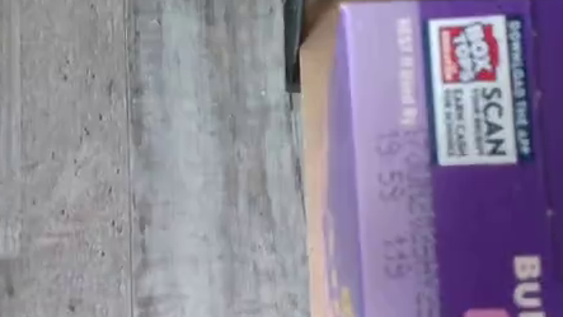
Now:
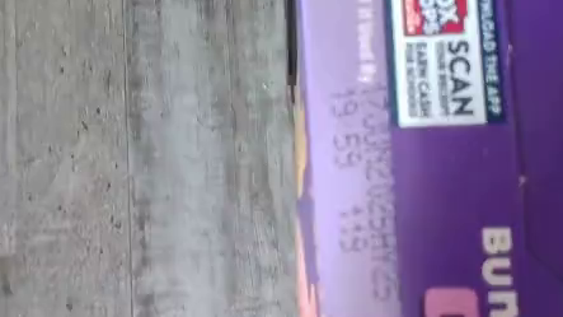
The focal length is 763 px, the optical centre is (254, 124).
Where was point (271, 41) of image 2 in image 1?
[269, 48]
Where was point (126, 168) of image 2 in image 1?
[127, 173]
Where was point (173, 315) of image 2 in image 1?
out of view
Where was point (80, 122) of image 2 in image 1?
[83, 128]
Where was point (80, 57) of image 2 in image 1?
[83, 65]
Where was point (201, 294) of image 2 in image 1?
[200, 297]
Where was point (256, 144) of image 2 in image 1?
[254, 149]
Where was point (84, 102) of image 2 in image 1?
[87, 109]
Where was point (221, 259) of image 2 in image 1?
[220, 262]
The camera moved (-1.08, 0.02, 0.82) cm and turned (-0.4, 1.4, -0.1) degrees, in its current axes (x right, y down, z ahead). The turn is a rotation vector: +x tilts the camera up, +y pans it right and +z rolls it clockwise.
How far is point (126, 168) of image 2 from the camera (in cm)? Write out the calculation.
In image 1: (127, 173)
Lens distortion: small
Corrected for the turn = (127, 173) rotated by (0.4, -1.4, 0.1) degrees = (108, 168)
Parallax in x = 108 − 126 = -18 px
Pixels from centre = 108 − 254 = -146 px
Depth = (focal length × move right − pixels from centre × move ahead) / parallax = (763 × (-1.08) − (-146) × 0.82) / (-18) = (-824.04 − (-119.72)) / (-18) = -704.32 / (-18) = 39.1 cm
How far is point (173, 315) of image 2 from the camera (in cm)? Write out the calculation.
In image 1: out of view, so can't triangulate
Depth by eye ≈ 38.6 cm
